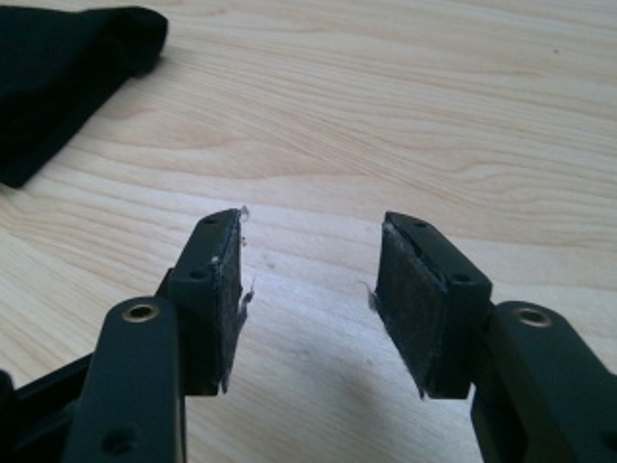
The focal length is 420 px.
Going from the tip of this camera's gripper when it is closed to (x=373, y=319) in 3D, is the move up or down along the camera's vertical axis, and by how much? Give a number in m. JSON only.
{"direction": "down", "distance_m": 0.019}

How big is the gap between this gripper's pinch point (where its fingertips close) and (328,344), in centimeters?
3.2

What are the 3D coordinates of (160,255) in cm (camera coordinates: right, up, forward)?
(-5.4, -0.9, 14.9)

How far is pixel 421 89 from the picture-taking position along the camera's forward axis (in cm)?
20.2

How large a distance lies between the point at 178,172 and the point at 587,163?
0.165m

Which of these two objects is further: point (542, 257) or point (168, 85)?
point (168, 85)

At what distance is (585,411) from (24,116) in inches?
7.84

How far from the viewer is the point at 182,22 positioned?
0.806 ft

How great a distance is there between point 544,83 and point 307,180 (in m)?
0.125

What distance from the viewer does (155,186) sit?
0.169 meters

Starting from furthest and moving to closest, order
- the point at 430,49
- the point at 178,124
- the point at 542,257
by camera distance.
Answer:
1. the point at 430,49
2. the point at 178,124
3. the point at 542,257

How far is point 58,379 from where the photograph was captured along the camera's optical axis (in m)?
0.063

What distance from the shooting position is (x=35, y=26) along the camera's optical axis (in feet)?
0.620

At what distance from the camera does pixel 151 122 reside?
19.3 centimetres

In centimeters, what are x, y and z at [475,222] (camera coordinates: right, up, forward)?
(6.0, 0.3, 15.6)

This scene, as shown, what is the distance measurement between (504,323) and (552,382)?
13mm

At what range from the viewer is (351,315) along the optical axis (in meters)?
0.135

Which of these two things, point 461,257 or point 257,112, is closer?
point 461,257

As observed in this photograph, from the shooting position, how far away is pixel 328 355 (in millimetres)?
128

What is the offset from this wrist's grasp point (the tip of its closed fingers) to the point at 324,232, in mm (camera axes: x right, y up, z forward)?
(6, 8, 42)

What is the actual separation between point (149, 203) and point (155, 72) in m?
0.093

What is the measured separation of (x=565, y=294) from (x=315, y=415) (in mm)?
89

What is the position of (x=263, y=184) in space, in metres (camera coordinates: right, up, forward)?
(-0.019, 0.019, 0.169)

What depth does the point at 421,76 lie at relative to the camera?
208 millimetres

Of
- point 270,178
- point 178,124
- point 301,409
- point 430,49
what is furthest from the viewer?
point 430,49

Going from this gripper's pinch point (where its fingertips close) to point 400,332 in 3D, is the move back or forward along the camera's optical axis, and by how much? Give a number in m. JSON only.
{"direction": "back", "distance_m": 0.017}
